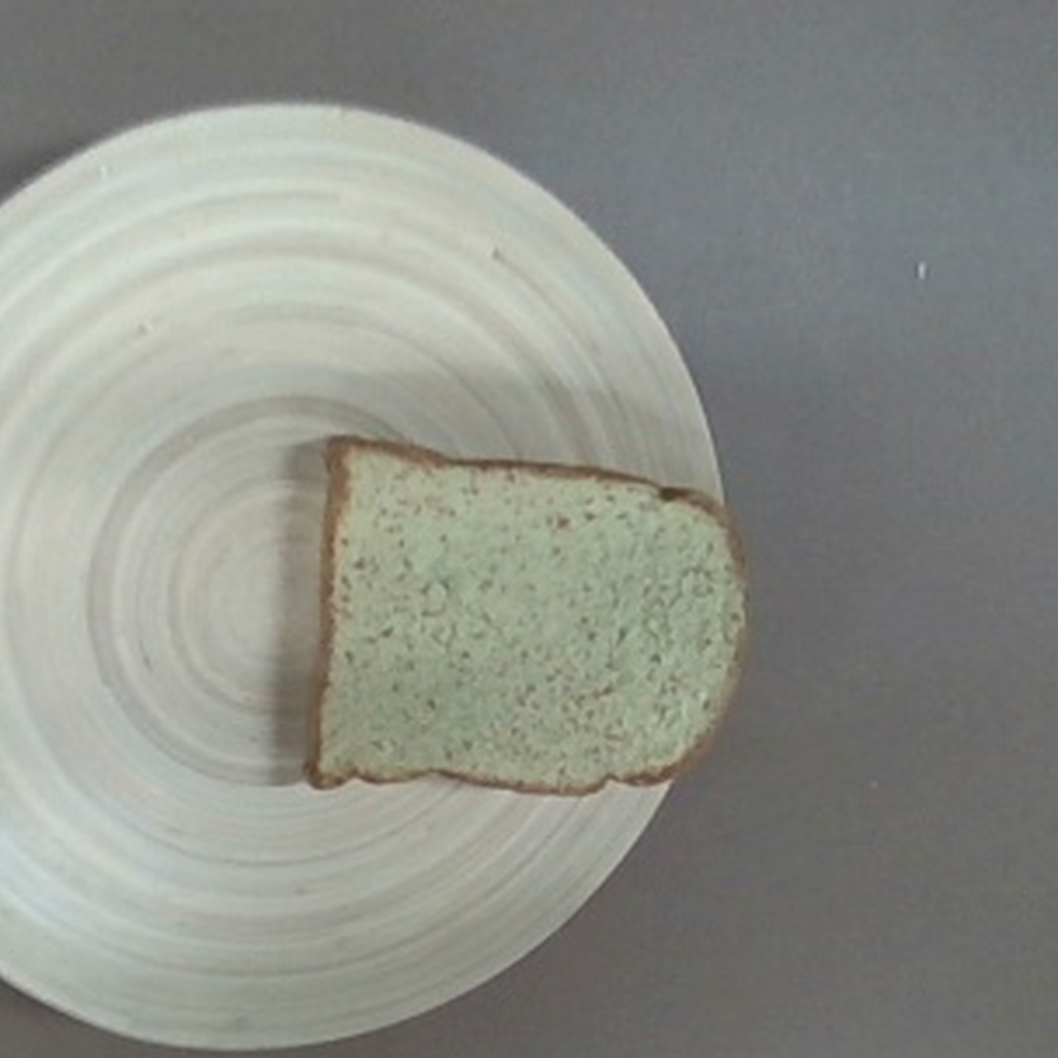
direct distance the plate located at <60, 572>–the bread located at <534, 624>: 6.2 inches
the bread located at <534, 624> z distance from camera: 17.9 inches
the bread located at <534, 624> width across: 5.6 inches
